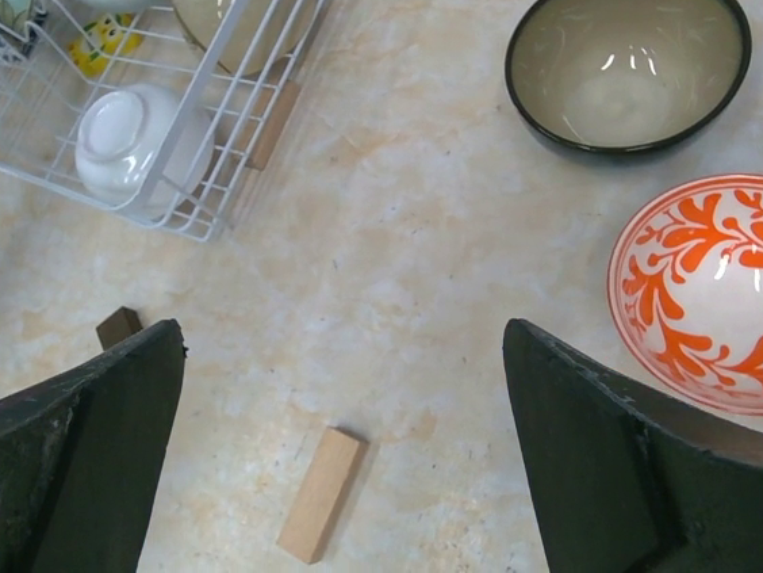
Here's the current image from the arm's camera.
### Would pulling the dark bowl at column 627, row 56 to the right bring it closer to the centre of the photo?
no

### Scanning sideways across the image, starting from which edge, right or left, would the dark bowl at column 627, row 56 turn up later?
left

